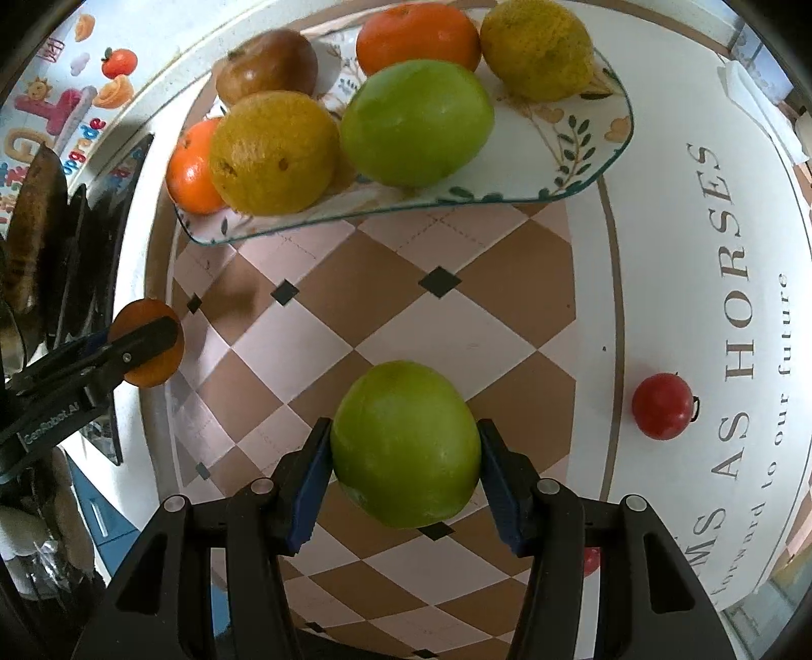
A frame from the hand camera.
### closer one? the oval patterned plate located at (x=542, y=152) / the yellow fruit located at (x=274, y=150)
The yellow fruit

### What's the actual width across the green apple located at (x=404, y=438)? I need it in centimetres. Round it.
5 centimetres

